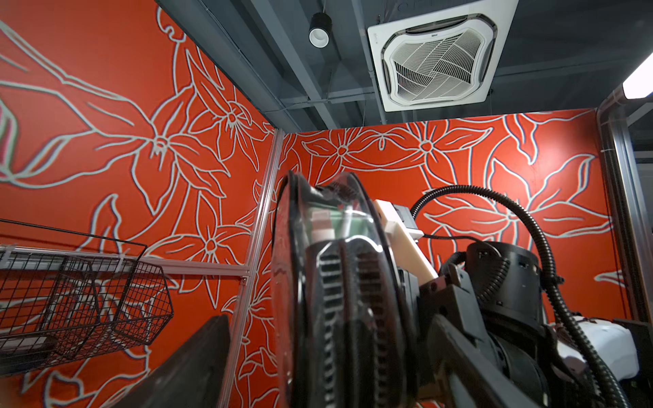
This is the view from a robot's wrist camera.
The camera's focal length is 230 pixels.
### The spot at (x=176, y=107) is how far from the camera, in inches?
23.0 inches

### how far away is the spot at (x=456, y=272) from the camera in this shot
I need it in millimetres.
148 millimetres

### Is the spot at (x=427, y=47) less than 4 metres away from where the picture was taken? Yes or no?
yes

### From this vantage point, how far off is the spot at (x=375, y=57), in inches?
75.2 inches

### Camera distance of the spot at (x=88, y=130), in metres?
0.433 metres

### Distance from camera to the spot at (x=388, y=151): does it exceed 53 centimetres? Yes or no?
yes

